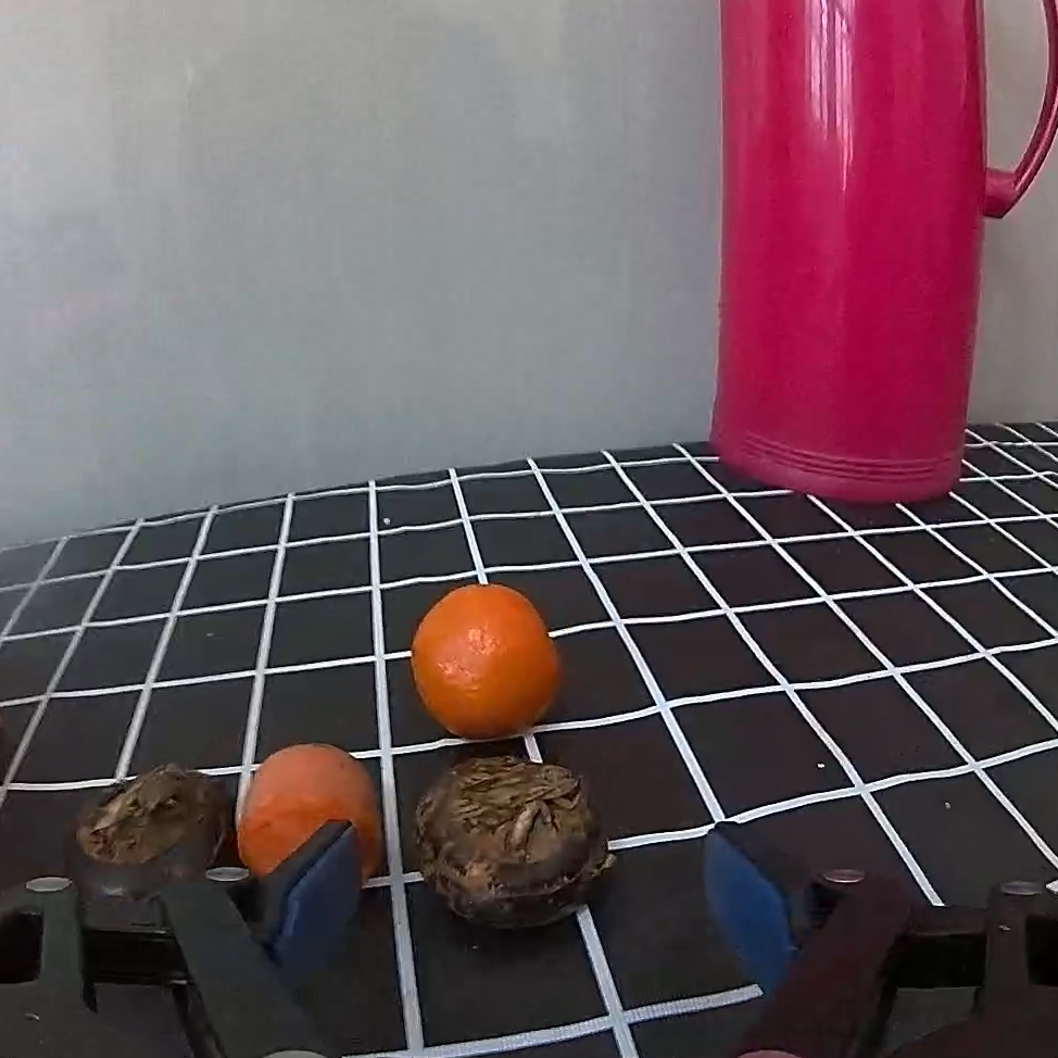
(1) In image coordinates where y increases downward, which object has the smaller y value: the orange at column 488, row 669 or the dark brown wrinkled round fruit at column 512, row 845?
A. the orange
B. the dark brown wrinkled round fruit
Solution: A
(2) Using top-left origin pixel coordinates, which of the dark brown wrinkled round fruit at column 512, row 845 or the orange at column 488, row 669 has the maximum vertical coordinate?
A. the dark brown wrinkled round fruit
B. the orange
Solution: A
